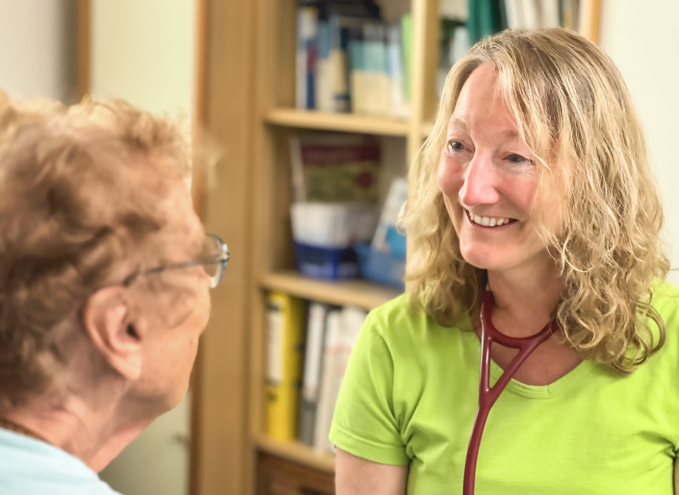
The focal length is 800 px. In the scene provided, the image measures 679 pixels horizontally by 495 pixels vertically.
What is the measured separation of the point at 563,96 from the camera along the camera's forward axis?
3.63 feet

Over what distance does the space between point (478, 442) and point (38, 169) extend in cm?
71

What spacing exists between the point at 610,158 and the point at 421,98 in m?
0.89

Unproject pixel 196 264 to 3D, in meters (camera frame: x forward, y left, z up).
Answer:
(0.77, 0.14, -0.02)

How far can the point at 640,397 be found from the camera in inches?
45.6

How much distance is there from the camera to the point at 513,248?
3.80 ft

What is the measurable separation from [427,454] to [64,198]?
737 mm

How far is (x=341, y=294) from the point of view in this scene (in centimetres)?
224

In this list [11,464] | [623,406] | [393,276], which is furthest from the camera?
[393,276]

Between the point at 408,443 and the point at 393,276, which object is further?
the point at 393,276

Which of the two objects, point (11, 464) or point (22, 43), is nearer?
point (11, 464)

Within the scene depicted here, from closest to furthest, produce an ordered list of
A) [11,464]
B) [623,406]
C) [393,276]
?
[11,464], [623,406], [393,276]

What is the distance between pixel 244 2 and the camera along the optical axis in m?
2.29

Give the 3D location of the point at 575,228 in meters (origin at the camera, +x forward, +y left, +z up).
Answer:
(1.15, -0.34, 0.03)

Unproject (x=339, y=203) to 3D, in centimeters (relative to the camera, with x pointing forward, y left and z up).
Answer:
(241, 0, 13)

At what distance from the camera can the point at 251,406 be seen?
2.49 m

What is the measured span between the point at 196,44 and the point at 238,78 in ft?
0.50

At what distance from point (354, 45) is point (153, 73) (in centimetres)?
63

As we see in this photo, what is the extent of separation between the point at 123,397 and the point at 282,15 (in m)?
1.79

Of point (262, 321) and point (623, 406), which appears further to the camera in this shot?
point (262, 321)

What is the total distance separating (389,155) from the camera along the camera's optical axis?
248 centimetres

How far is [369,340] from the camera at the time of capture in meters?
1.28

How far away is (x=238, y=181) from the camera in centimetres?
238
